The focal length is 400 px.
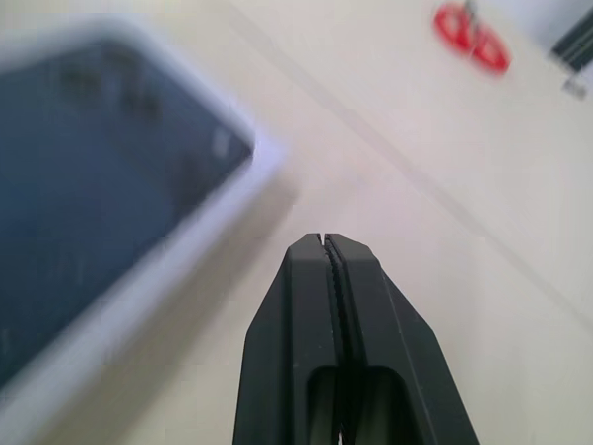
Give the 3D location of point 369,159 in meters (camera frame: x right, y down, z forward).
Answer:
(0.044, -0.038, 0.240)

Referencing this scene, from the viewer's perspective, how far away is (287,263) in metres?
0.078

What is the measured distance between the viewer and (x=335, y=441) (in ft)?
0.211

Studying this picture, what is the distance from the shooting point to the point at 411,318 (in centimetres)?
6.8

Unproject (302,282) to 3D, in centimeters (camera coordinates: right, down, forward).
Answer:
(0.1, 1.1, 7.1)

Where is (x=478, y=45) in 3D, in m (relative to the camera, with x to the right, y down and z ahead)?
(0.188, -0.183, 0.407)

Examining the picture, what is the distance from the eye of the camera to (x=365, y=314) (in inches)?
2.57

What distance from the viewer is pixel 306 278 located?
0.072 metres

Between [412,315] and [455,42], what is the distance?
403mm

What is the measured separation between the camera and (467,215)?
0.833 ft

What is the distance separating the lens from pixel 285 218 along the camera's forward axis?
0.180 m

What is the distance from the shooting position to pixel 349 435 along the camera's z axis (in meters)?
0.065

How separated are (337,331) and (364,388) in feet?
0.034

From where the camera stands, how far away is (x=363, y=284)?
0.071 m

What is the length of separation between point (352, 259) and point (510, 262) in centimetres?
21.3
